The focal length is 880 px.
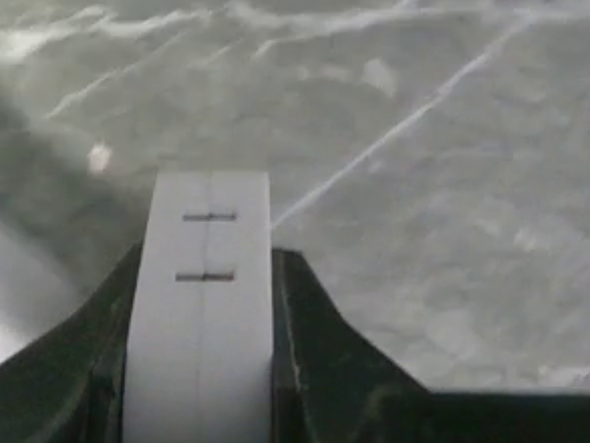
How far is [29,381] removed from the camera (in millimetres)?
88

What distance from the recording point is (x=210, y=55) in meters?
0.15

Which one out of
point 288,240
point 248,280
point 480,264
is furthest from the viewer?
point 480,264

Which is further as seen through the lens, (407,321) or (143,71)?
(407,321)

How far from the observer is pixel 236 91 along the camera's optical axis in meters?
0.15

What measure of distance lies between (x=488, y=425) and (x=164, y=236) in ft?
0.28

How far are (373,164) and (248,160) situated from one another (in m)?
0.03

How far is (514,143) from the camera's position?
0.607ft

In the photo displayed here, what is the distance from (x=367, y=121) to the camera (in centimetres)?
16.9

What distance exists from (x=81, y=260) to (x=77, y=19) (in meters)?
0.05

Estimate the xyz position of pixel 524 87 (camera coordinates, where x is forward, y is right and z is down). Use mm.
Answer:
(179, 46, -27)

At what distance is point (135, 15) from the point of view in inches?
5.57

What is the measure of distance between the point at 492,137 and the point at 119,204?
78 millimetres

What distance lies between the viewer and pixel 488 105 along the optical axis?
178mm

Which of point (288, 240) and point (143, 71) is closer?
point (143, 71)

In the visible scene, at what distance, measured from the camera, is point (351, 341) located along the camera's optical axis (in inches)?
3.98

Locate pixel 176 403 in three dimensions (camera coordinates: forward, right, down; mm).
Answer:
(97, -13, 20)

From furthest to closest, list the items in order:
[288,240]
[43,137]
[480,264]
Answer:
1. [480,264]
2. [288,240]
3. [43,137]

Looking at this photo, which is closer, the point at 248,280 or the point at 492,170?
the point at 248,280

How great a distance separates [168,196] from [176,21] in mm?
37

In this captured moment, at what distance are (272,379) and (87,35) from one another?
2.79 inches

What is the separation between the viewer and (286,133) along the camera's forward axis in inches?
6.43

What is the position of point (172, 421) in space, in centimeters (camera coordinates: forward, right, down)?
(9.7, -1.4, 2.2)
